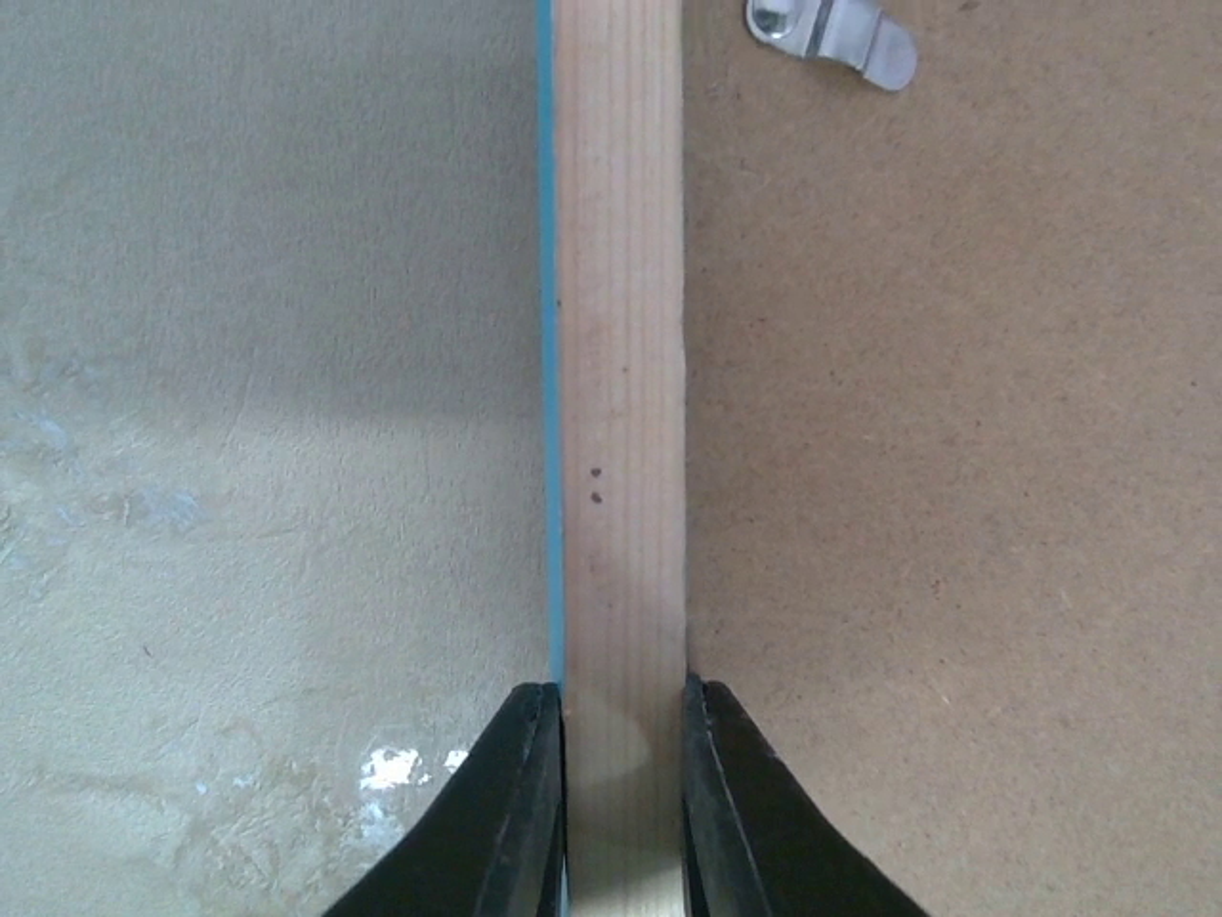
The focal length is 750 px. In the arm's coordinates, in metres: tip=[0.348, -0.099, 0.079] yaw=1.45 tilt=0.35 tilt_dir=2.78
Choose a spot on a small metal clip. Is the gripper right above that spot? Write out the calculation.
Small metal clip: pixel (833, 35)
Where the gripper would land: (623, 725)
Gap right in the image: about 0.049 m
Gap up in the image: about 0.112 m
Image right, in the arm's axes = (cos(yaw), sin(yaw)) = (cos(1.45), sin(1.45)) = (0.121, 0.993)
Image up, in the arm's axes = (-sin(yaw), cos(yaw)) = (-0.993, 0.121)
Move = gap right * image right + gap up * image up = 0.049 * (0.121, 0.993) + 0.112 * (-0.993, 0.121) = (-0.105, 0.062) m
New position = tip + move = (0.348, -0.099) + (-0.105, 0.062) = (0.243, -0.037) m
Distance to move = sqrt((-0.105)^2 + 0.062^2) = 0.122 m
Lined up (within 0.02 m)? 0.122 >= 0.02, so no
